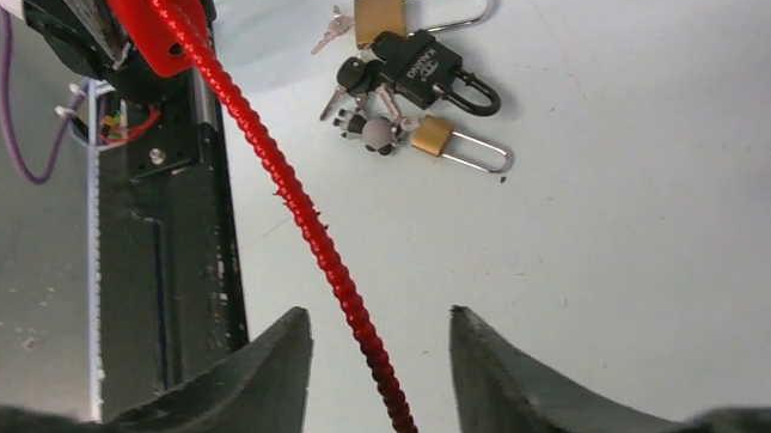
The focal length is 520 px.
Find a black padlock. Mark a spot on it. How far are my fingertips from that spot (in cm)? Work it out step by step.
Where the fingertips would meet: pixel (380, 315), depth ≈ 14.9 cm
Black padlock: pixel (421, 71), depth ≈ 42.4 cm
Forward = object depth - fingertip depth = 42.4 - 14.9 = 27.5 cm
Right of the fingertips ≈ 3.3 cm
Down from the fingertips ≈ -16.9 cm
Straight-line distance = √(forward² + right² + down²) = √(27.5² + 3.3² + (-16.9)²) = 32.4 cm
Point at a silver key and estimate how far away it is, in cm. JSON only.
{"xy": [341, 23], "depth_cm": 48.2}
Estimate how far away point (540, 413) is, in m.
0.073
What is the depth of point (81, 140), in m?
0.515
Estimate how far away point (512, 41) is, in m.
0.444
